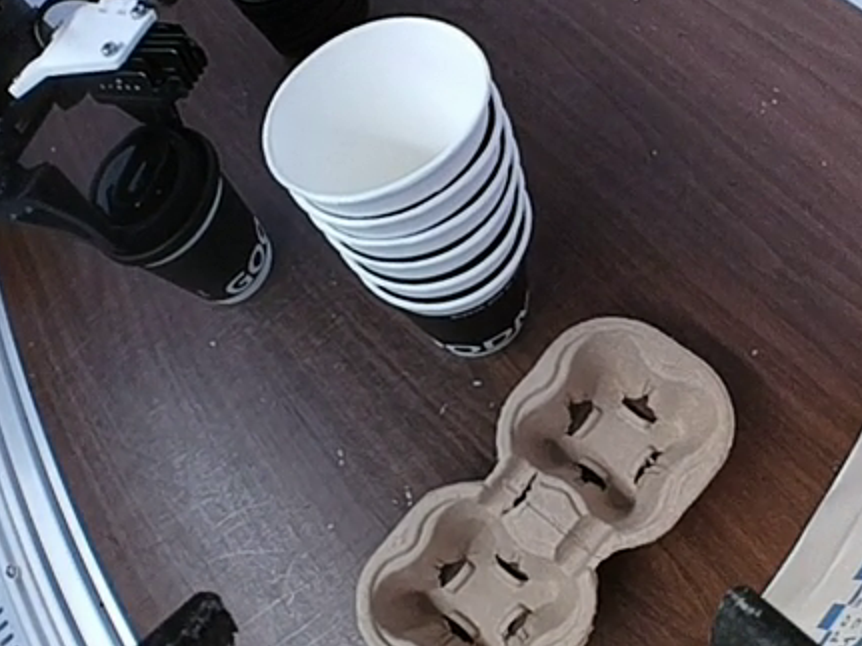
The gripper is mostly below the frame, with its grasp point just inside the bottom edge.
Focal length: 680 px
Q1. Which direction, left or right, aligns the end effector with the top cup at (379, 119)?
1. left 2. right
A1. 1

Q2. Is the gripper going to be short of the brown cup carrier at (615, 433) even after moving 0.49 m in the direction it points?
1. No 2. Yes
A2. 1

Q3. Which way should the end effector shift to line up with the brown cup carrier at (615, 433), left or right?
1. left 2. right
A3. 2

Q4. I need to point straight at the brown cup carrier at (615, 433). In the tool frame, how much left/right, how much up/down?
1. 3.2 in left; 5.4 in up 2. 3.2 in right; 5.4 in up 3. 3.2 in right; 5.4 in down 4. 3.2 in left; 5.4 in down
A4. 3

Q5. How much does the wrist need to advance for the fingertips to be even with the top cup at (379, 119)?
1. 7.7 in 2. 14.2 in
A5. 1

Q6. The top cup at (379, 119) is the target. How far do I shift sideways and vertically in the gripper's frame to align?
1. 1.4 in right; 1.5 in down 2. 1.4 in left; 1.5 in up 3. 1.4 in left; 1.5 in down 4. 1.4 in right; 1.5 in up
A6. 2

